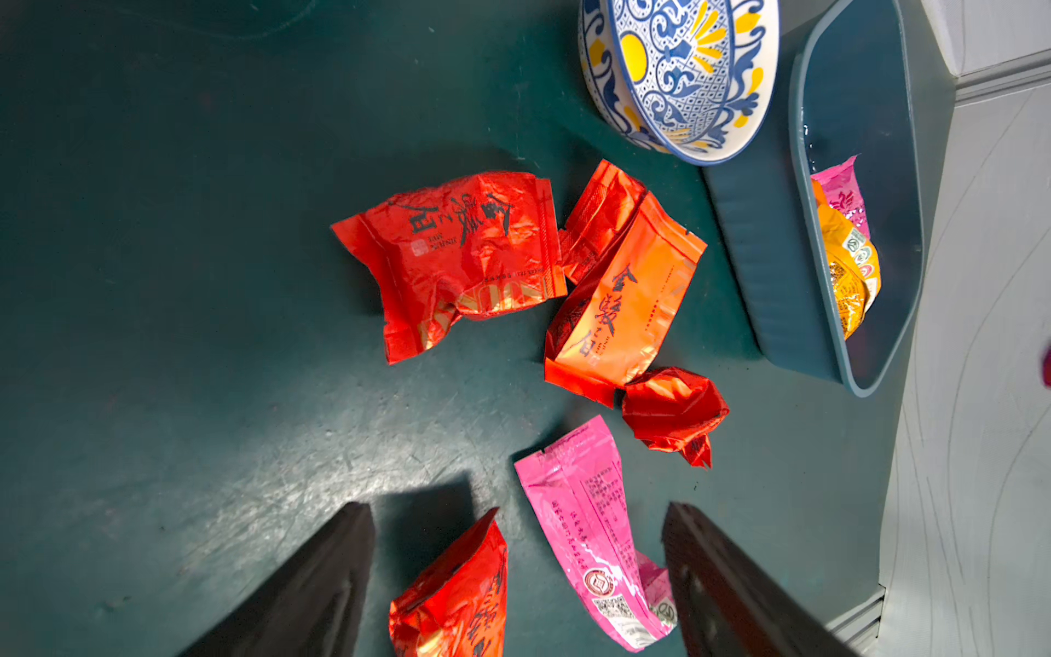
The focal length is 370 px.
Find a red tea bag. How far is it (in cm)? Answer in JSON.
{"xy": [457, 245], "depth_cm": 14.0}
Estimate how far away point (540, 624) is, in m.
0.212
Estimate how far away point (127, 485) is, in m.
0.118
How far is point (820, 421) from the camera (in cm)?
38.5
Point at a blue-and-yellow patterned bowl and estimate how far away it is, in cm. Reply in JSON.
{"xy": [680, 62], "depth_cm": 20.6}
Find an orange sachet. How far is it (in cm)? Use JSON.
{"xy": [607, 332], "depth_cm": 18.3}
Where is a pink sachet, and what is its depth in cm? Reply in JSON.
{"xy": [571, 477], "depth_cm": 19.2}
